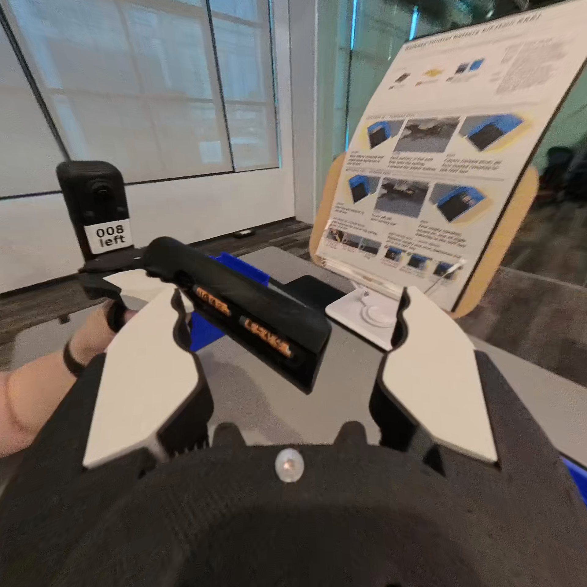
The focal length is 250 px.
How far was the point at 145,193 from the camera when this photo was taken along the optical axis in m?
2.49

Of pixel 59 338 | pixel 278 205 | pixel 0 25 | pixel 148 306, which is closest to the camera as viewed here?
pixel 148 306

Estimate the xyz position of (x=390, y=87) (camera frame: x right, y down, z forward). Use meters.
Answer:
(0.178, -0.377, 0.451)

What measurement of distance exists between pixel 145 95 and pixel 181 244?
3.03 meters

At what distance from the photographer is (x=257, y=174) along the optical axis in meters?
3.20

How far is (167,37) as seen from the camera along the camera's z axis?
7.297ft

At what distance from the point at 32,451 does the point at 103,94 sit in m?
3.10

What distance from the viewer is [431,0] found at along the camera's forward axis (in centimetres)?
390.8

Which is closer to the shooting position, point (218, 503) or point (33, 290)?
point (218, 503)

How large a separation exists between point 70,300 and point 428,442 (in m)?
2.72

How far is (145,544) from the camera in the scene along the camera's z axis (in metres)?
0.04

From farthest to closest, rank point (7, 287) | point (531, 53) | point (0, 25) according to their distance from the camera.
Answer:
point (7, 287)
point (0, 25)
point (531, 53)

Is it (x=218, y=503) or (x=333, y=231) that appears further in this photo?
(x=333, y=231)

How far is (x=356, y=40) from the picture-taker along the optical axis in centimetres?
344.9

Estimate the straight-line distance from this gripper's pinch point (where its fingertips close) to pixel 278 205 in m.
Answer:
3.67

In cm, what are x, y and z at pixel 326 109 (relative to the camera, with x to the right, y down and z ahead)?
(41.9, -231.8, 311.0)

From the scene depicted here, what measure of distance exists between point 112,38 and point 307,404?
3163mm

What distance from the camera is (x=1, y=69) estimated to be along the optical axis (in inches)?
68.04

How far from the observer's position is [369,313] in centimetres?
57.9

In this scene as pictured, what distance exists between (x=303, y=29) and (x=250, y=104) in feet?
2.95

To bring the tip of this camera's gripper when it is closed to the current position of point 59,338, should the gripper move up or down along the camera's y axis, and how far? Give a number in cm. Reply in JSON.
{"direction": "down", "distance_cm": 10.7}

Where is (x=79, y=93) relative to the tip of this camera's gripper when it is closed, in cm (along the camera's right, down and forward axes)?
(-174.1, -162.4, 186.1)

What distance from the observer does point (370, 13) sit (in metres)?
3.43

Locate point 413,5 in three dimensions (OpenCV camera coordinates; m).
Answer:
(1.860, -4.474, 3.828)

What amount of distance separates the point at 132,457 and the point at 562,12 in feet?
2.01

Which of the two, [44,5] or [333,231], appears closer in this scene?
[333,231]

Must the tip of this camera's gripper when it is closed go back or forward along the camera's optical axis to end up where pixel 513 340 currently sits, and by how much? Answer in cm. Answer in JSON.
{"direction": "forward", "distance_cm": 134.7}
